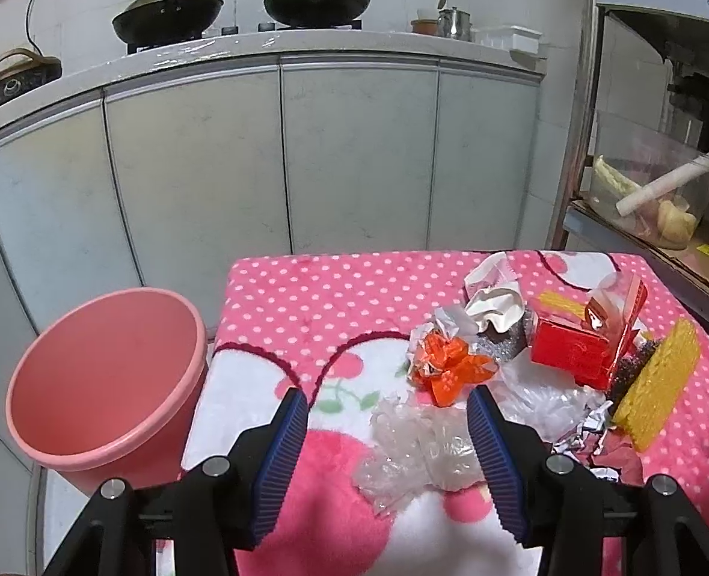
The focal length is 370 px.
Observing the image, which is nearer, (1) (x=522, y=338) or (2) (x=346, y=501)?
(2) (x=346, y=501)

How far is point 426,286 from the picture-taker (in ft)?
1.172

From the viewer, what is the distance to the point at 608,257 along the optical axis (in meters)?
0.395

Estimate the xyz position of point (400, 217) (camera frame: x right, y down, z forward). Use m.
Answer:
(0.124, -0.191, 0.993)

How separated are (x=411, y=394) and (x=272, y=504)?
18.3 centimetres

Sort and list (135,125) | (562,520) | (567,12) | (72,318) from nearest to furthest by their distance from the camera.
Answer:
(562,520) < (72,318) < (135,125) < (567,12)

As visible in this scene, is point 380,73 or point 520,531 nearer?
point 520,531

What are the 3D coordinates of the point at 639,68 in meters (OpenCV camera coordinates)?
(0.668, -0.548, 0.578)

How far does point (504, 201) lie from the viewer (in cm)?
109.2

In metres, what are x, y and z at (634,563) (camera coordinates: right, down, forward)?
(0.056, 0.056, 0.043)

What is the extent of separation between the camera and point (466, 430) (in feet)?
0.579

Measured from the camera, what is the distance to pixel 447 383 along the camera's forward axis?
0.756 feet

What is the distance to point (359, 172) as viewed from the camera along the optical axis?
34.70 inches

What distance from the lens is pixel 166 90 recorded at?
2.034 feet

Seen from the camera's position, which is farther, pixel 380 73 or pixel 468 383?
pixel 380 73

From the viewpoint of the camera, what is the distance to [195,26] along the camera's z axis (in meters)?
0.736

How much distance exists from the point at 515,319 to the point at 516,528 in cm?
22.1

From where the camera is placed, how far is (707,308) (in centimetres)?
31.3

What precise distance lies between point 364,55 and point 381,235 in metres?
0.478

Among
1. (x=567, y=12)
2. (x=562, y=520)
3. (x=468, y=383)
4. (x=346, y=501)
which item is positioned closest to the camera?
(x=562, y=520)

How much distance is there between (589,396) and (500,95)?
38.32 inches

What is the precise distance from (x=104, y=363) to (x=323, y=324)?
0.280 metres

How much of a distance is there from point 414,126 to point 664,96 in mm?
637
